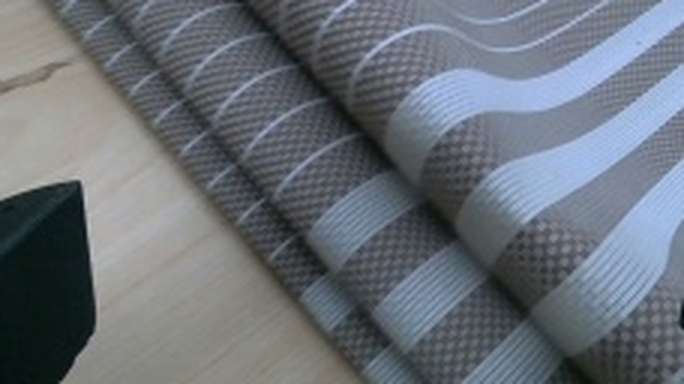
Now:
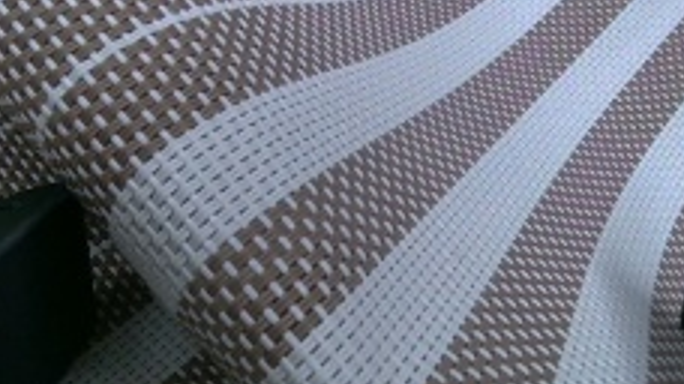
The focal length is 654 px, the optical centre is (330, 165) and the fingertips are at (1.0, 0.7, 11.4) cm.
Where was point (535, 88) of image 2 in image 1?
[594, 122]
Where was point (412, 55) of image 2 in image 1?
[518, 87]
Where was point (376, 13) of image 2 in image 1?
[497, 60]
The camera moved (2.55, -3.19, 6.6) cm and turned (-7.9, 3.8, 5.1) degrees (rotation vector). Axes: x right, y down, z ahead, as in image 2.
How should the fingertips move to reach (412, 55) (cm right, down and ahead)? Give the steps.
Match in image 1: (518, 87)
Lens distortion: small
Corrected for the turn = (518, 87) rotated by (7.9, -3.8, -5.1) degrees = (465, -19)
Shift in y = -19 - 55 = -74 px
Pixels from centre = -19 - 165 = -184 px
Depth = (focal length * move down - pixels from centre * move ahead) / shift = (654 * (-3.19) - (-184) * 6.6) / (-74) = (-2086.26 - (-1214.4)) / (-74) = -871.86 / (-74) = 11.8 cm
Right of the camera = (x - centre x) * depth / focal length = (412 - 330) * 11.8 / 654 = 1.5 cm
Down from the camera = (y - centre y) * depth / focal length = (55 - 165) * 11.8 / 654 = -2.0 cm
From the fingertips = (right, down, depth) - fingertips = (1.5, -2.0, 11.8) - (1.0, 0.7, 11.4) = (0.5, -2.7, 0.4) cm
Would closing now pinch that exact spot? no
